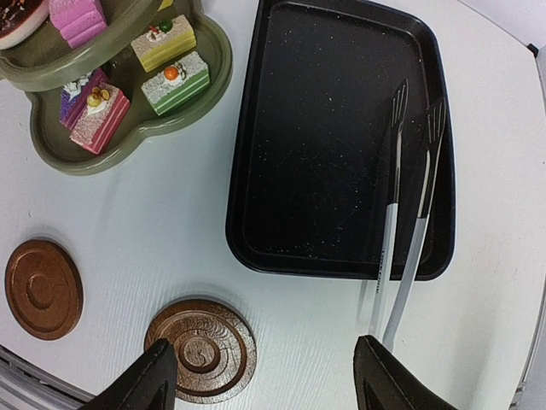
**Question:** Gripper fingertips — closer to the black tray at (x=330, y=60) or the small cake at (x=184, y=79)?
**Answer:** The small cake is the closer one.

**Question:** How far forward until the jaws are level with the brown saucer at (x=211, y=339)?
**Answer:** Still 11.2 centimeters.

**Question:** Is the brown saucer at (x=211, y=339) leftwards compared to the claw? Return a boolean.
**Answer:** true

